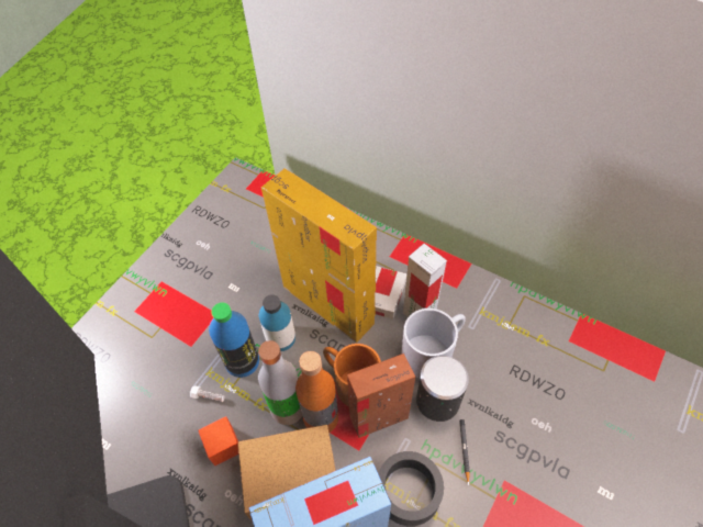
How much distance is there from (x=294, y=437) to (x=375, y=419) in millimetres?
131

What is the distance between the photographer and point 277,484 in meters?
0.873

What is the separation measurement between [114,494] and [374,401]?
1.488 ft

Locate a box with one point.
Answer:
(380, 394)

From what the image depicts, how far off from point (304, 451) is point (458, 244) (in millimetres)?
668

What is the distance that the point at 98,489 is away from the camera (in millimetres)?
787

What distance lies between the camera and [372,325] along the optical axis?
1.098 m

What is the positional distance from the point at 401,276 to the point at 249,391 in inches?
14.03

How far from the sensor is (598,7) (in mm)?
819

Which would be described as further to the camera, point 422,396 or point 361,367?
point 361,367

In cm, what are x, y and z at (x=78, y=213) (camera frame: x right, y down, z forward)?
(-112.4, -20.5, 234.6)

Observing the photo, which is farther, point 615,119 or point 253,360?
point 253,360

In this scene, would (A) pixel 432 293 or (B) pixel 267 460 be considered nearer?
(B) pixel 267 460

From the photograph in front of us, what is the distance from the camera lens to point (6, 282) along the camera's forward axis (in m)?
0.680

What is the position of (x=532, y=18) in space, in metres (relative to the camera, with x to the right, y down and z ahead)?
(0.266, -0.362, 0.879)

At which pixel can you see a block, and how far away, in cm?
[220,440], 93.2 cm

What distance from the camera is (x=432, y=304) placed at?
104.5cm

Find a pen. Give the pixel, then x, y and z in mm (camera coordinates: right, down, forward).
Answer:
(465, 449), at (184, 303, 961)

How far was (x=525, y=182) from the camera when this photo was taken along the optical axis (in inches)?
44.38

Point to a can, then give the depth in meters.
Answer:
[442, 388], 0.913 meters

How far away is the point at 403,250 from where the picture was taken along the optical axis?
3.921ft
